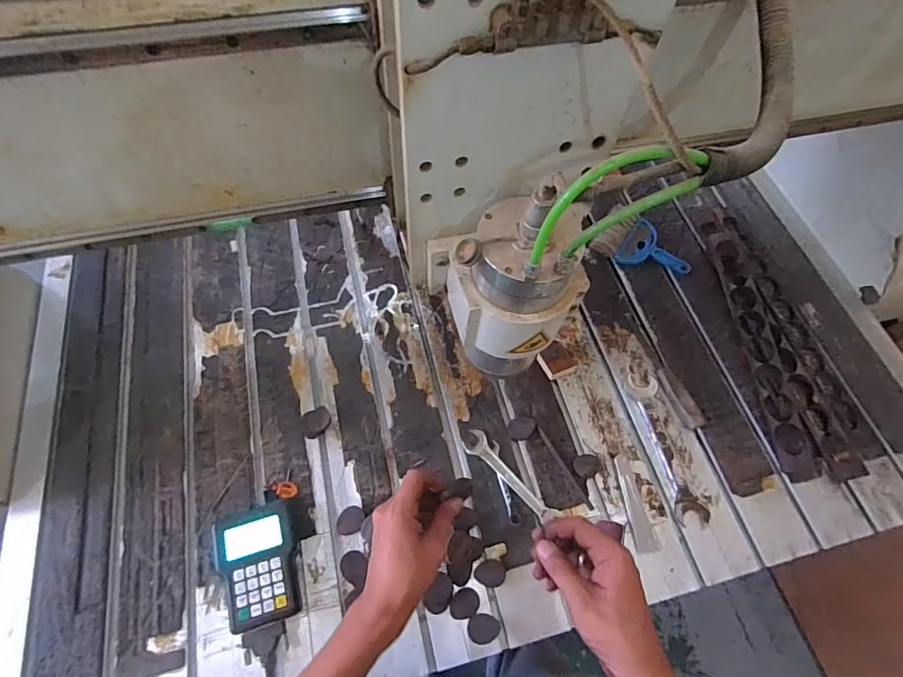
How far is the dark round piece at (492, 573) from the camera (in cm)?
67.2
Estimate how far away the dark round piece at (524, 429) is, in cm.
76.6
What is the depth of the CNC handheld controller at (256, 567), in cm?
65.1
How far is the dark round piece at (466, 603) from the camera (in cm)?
65.2
